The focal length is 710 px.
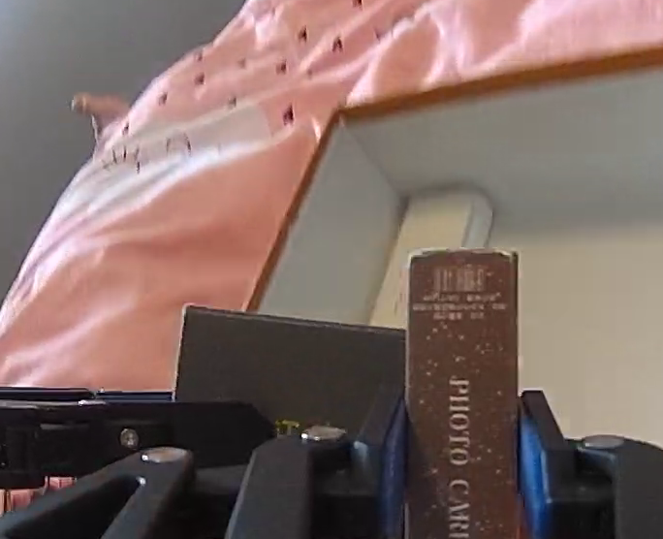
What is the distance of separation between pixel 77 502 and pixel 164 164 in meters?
0.573

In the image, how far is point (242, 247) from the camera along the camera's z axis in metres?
0.540

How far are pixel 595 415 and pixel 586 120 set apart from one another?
0.161 metres

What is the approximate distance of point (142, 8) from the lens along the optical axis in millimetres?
1575

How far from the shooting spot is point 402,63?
1.914ft

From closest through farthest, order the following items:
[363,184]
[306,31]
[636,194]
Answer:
[636,194], [363,184], [306,31]

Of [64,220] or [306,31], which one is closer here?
[64,220]

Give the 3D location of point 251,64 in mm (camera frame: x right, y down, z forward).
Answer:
(-86, -207, 722)

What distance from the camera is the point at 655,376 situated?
34.8cm

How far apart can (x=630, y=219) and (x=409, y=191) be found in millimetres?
151

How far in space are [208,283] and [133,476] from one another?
41.9 cm

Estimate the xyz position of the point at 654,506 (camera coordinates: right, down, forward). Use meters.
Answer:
(0.036, 0.028, 0.074)

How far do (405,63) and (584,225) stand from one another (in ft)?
0.767

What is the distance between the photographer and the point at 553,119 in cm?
38.6

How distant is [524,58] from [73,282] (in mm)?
357

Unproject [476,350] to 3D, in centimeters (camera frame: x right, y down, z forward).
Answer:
(2.5, 1.4, 12.2)

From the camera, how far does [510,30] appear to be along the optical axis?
1.781 ft

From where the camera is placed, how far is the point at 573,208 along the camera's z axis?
437 mm

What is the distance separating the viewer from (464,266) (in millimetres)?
124

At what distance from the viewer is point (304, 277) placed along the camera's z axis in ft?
1.356

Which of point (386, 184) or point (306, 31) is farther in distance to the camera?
point (306, 31)

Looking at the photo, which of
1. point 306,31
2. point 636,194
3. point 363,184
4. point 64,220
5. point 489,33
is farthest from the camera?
point 306,31
